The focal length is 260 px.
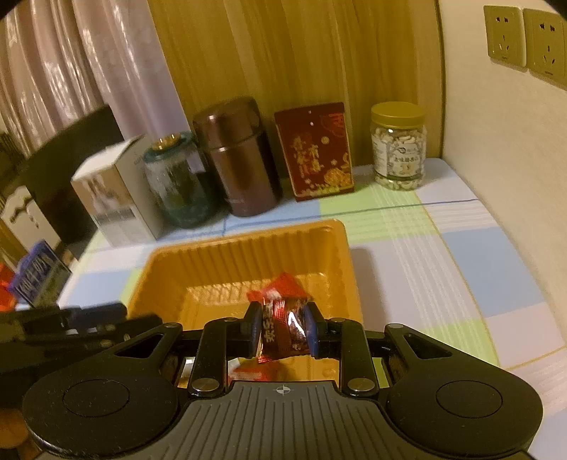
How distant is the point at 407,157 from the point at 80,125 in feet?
2.829

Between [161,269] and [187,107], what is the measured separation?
0.301 metres

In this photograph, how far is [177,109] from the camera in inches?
47.09

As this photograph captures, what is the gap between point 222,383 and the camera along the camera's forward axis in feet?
0.190

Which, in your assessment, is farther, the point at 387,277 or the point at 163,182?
the point at 163,182

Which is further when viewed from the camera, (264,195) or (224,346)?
(264,195)

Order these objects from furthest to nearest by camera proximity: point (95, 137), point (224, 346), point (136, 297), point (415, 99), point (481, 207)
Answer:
point (95, 137)
point (415, 99)
point (481, 207)
point (136, 297)
point (224, 346)

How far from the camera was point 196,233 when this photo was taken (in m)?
0.471

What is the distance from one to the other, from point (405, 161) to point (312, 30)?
0.271m

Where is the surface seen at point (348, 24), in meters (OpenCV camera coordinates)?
(0.110, -0.369, 0.316)

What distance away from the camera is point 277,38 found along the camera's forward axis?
34.2 centimetres

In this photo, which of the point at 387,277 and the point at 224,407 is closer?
the point at 224,407

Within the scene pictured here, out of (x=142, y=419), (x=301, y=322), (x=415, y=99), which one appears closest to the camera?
(x=142, y=419)

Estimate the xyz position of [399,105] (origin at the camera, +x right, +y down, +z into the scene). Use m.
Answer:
(0.199, -0.239, 0.377)

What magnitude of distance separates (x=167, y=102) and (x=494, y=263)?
1.473 m

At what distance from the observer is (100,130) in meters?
0.651

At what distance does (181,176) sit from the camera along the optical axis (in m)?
0.412

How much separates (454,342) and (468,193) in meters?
0.291

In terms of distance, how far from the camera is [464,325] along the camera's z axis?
23.6cm

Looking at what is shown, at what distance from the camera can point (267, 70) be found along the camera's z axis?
38.2 centimetres

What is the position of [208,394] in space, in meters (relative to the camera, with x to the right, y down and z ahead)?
(-0.017, 0.035, 0.053)

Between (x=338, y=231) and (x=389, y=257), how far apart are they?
0.093m

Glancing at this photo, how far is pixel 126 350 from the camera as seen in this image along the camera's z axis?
6.8cm
